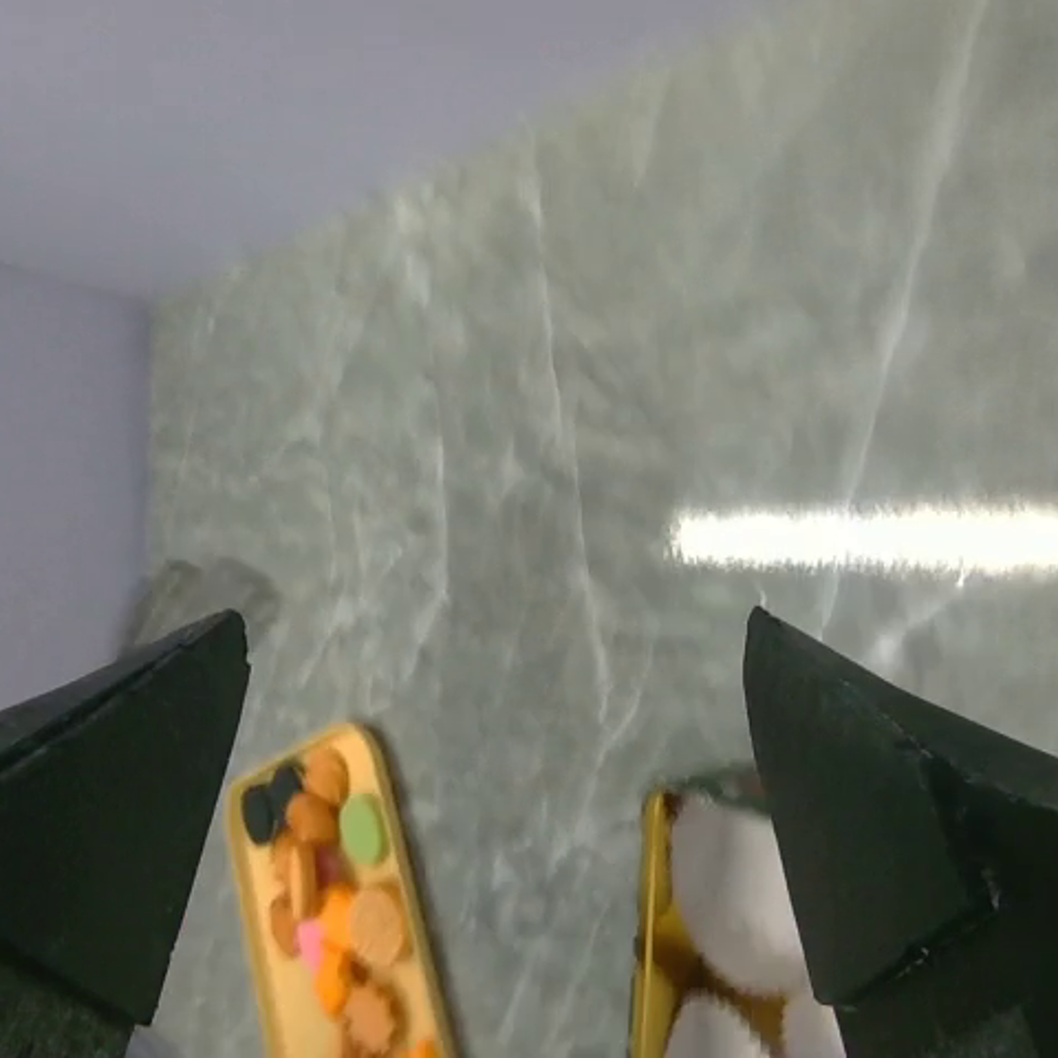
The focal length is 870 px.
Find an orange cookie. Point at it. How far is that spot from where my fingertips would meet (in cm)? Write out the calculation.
Where the fingertips would meet: at (491, 632), depth ≈ 14.9 cm
Orange cookie: at (375, 915), depth ≈ 52.3 cm
Ahead = object depth - fingertip depth = 52.3 - 14.9 = 37.4 cm
Right of the fingertips ≈ -8.3 cm
Down from the fingertips ≈ 21.9 cm
Total distance = √(ahead² + right² + down²) = √(37.4² + (-8.3)² + 21.9²) = 44.1 cm
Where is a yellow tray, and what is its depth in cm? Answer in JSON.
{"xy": [296, 1026], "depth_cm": 61.3}
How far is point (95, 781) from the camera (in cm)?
9.7
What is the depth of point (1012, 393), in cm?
29.7
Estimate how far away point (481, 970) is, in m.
0.480
